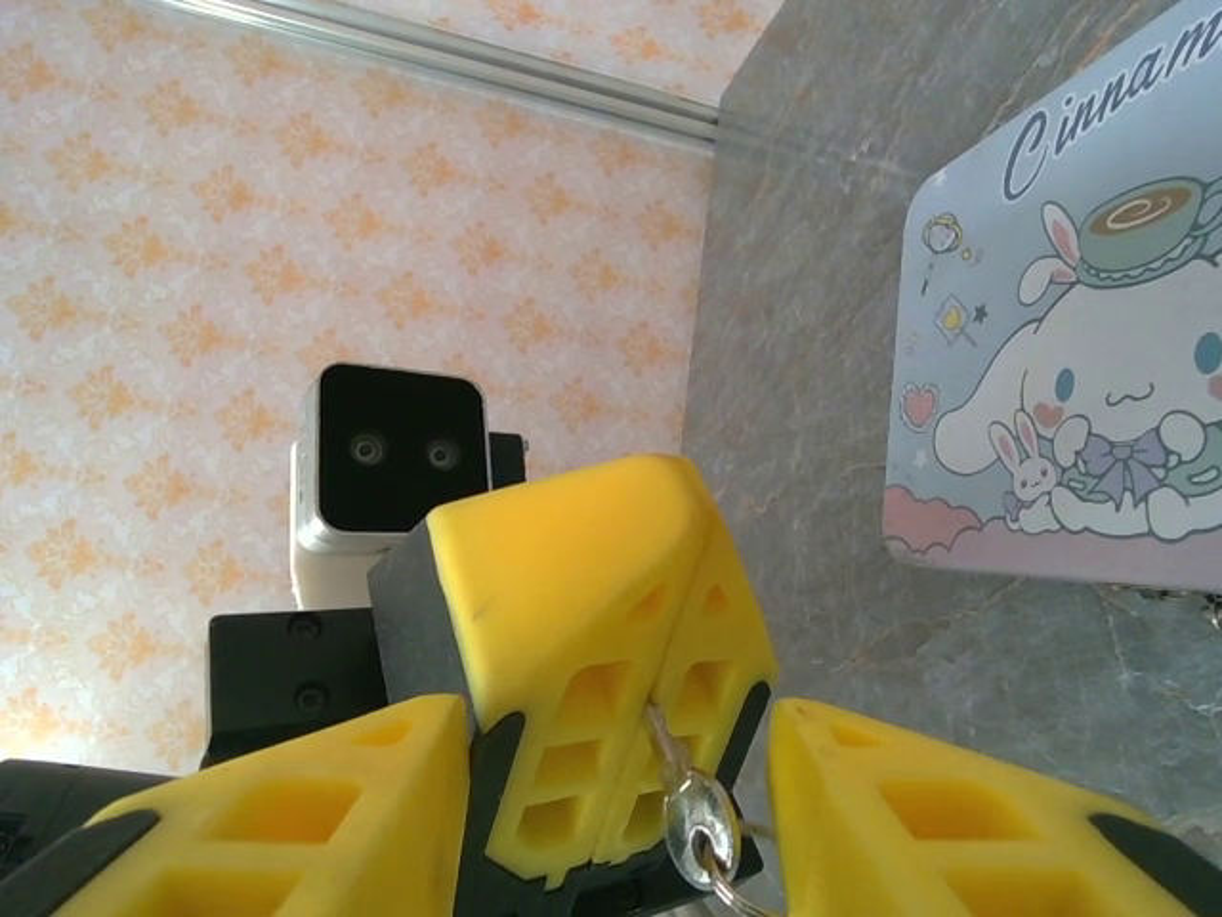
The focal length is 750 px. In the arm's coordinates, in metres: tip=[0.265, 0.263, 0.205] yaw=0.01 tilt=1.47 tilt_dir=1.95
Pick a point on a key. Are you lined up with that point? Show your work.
Key: at (697, 810)
Spot straight below the gripper: (621, 733)
Error right in the picture ~ -0.008 m (measured in the arm's xy plane; from this camera angle, the point appears right of the landing spot)
Error up in the picture ~ -0.006 m
Picture right, in the arm's axes = (cos(yaw), sin(yaw)) = (cos(0.01), sin(0.01)) = (1.000, 0.010)
Picture up, in the arm's axes = (-sin(yaw), cos(yaw)) = (-0.010, 1.000)
Move = error right * picture right + error up * picture up = -0.008 * (1.000, 0.010) + (-0.006) * (-0.010, 1.000) = (-0.008, -0.006) m
Goal = tip + move = (0.265, 0.263) + (-0.008, -0.006) = (0.257, 0.257) m
Length of the move = sqrt((-0.008)**2 + (-0.006)**2) = 0.010 m
Lined up (within 0.02 m)? 0.010 < 0.02, so yes
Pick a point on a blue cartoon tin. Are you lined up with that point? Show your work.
Blue cartoon tin: at (1054, 447)
Spot straight below the gripper: (621, 733)
Error right in the picture ~ -0.010 m (measured in the arm's xy plane; from this camera angle, the point appears right of the landing spot)
Error up in the picture ~ 0.084 m
Picture right, in the arm's axes = (cos(yaw), sin(yaw)) = (cos(0.01), sin(0.01)) = (1.000, 0.010)
Picture up, in the arm's axes = (-sin(yaw), cos(yaw)) = (-0.010, 1.000)
Move = error right * picture right + error up * picture up = -0.010 * (1.000, 0.010) + 0.084 * (-0.010, 1.000) = (-0.011, 0.084) m
Goal = tip + move = (0.265, 0.263) + (-0.011, 0.084) = (0.254, 0.347) m
Length of the move = sqrt((-0.011)**2 + 0.084**2) = 0.085 m
Lined up (within 0.02 m)? 0.085 >= 0.02, so no
